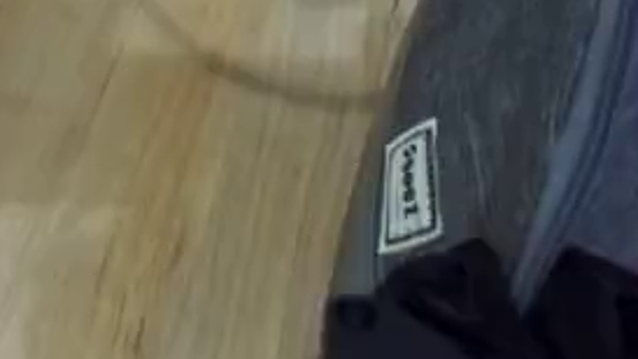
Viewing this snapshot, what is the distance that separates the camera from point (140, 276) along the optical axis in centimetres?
25.2

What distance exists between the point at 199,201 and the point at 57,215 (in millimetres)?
43

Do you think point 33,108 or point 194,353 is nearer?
point 194,353

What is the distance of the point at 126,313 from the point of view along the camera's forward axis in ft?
0.803

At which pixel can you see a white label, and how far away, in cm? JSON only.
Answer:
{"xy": [410, 189], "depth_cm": 22.9}

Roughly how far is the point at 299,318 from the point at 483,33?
3.88 inches

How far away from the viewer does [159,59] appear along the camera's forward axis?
296mm

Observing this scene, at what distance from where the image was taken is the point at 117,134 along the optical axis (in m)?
0.276

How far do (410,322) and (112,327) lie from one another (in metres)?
0.126

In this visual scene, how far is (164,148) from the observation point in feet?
0.909

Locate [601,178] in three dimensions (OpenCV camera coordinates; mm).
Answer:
(68, 0, 205)

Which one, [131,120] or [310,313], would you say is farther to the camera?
[131,120]

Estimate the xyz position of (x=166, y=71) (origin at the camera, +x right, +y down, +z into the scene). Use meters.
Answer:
(-0.053, -0.037, 0.293)

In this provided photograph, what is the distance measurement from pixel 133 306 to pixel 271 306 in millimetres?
41

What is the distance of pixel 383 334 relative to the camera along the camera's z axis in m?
0.138

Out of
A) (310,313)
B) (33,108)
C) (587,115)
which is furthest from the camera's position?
(33,108)

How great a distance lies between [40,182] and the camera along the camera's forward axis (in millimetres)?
262

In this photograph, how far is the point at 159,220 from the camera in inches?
10.35
